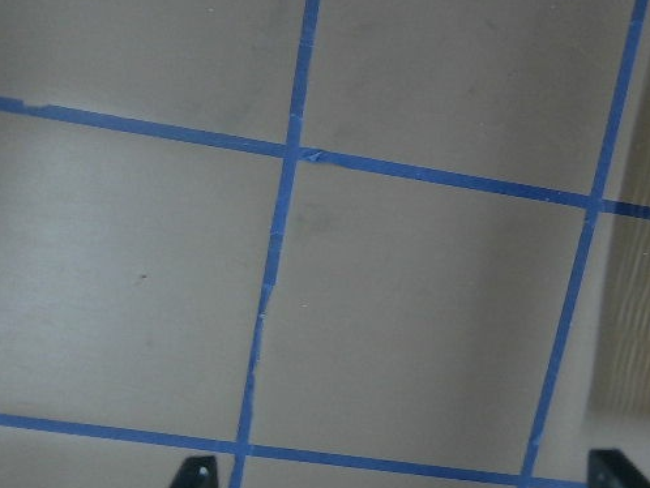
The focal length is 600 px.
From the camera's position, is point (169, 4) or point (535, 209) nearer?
point (169, 4)

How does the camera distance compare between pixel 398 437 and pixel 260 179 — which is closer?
pixel 260 179

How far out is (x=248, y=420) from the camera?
48.6 centimetres

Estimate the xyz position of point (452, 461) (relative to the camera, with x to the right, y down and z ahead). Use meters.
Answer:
(0.106, 0.181, 0.498)

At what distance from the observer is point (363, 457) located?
1.622 feet

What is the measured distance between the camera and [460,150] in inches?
17.64

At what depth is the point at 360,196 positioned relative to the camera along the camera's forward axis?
453 millimetres

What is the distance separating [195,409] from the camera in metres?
0.483

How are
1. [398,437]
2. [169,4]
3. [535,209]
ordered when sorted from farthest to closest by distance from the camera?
1. [398,437]
2. [535,209]
3. [169,4]

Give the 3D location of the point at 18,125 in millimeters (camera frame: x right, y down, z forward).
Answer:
(-216, -84, 438)

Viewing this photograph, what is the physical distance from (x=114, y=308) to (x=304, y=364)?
0.151 metres

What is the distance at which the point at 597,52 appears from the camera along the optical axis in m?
0.436

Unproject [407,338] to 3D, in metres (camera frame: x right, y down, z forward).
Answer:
(0.066, 0.075, 0.476)

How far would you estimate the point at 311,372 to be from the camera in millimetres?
479

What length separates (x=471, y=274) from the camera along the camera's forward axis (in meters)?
0.467

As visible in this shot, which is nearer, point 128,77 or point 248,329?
point 128,77

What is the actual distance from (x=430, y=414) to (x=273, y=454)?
0.131 meters

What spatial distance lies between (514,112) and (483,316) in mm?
159

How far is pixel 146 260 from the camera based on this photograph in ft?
1.506

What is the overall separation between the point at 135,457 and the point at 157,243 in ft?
0.577

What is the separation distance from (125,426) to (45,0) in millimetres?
318

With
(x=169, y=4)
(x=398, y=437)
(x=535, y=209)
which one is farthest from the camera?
(x=398, y=437)

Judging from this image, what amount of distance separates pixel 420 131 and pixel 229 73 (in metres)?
0.145
